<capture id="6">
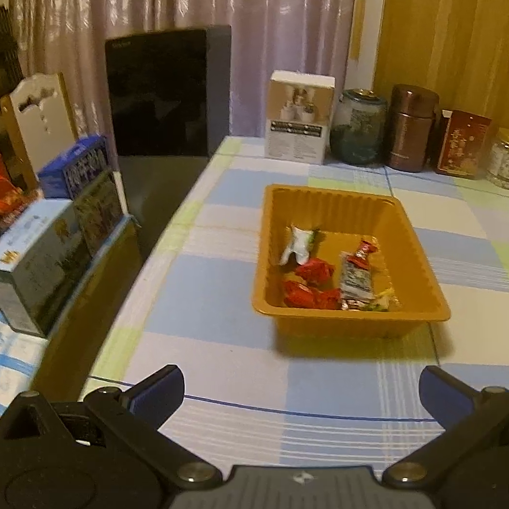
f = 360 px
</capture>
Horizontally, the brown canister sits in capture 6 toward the right.
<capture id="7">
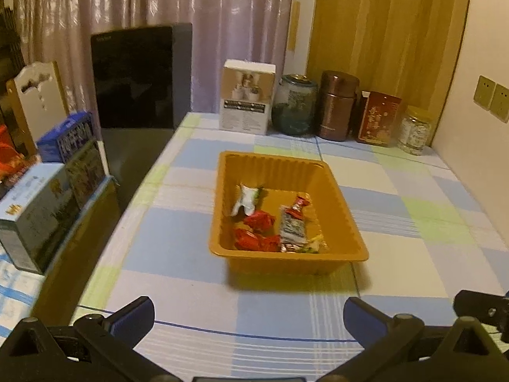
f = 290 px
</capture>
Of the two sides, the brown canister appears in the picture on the right.
